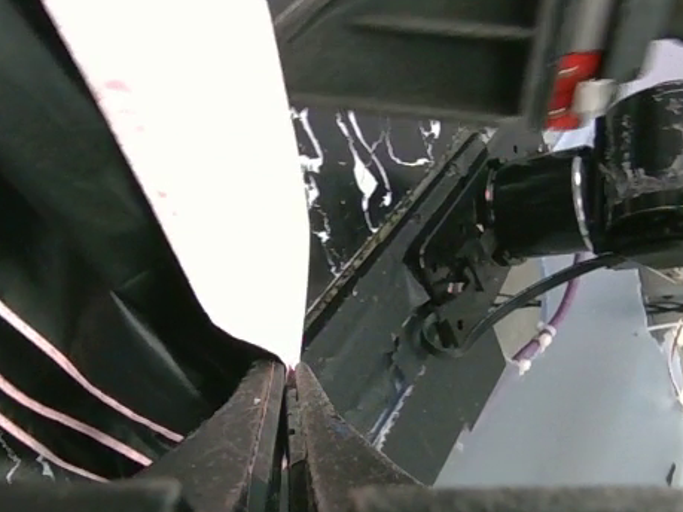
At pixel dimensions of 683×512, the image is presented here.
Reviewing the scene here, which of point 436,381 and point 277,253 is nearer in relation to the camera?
point 277,253

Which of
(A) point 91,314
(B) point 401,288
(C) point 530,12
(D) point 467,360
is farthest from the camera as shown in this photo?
(D) point 467,360

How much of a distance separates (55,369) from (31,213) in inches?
1.88

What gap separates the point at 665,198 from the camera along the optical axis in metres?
0.32

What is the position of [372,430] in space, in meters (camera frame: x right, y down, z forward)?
(0.015, 0.084, 0.308)

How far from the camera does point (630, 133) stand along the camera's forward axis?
1.119 feet

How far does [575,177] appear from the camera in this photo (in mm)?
364

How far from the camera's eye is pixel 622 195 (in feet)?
1.10

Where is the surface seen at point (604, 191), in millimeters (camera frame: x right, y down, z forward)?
(140, -34, 357)

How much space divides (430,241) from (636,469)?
40.1 cm

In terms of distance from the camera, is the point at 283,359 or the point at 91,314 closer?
the point at 283,359

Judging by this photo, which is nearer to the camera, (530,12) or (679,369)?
(530,12)

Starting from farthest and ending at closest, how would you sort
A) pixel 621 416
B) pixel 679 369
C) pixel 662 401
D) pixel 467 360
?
pixel 679 369
pixel 662 401
pixel 621 416
pixel 467 360

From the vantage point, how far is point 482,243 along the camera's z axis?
39.5cm

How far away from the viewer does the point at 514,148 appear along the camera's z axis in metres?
0.45

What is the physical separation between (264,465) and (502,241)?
332mm

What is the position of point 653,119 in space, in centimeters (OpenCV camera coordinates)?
(15.3, -6.7, 33.3)

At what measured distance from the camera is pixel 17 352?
0.591 feet

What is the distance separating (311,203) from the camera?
0.960 ft

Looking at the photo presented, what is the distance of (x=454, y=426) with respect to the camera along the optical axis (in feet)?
1.20

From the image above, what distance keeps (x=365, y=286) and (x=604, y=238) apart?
139mm

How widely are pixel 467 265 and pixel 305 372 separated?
258 mm

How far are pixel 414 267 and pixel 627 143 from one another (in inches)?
4.84
